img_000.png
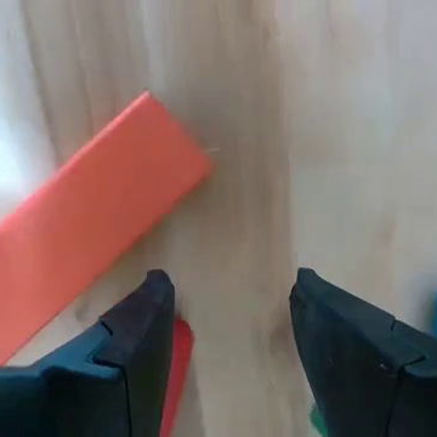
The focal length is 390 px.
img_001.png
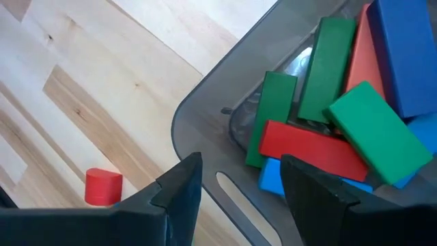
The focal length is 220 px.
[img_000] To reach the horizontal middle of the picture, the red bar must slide right.
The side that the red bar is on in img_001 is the right.
